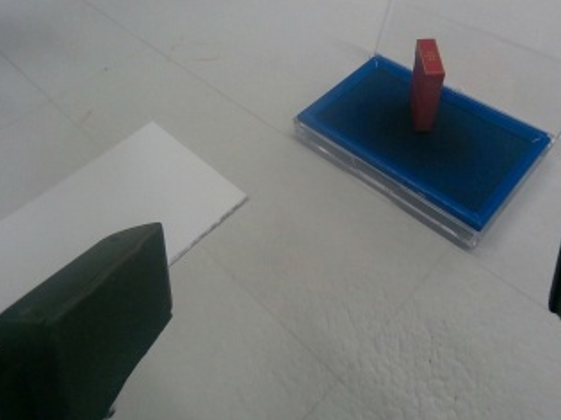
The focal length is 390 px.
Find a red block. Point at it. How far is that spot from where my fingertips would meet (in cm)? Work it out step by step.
Where the fingertips would meet: pixel (354, 235), depth ≈ 11.2 cm
Red block: pixel (428, 79), depth ≈ 20.5 cm
Forward = object depth - fingertip depth = 20.5 - 11.2 = 9.3 cm
Right of the fingertips ≈ 4.7 cm
Down from the fingertips ≈ -7.8 cm
Distance = √(forward² + right² + down²) = √(9.3² + 4.7² + (-7.8)²) = 13.0 cm
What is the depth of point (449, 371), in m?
0.176
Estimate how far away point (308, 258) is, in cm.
21.2
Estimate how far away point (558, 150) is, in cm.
24.4
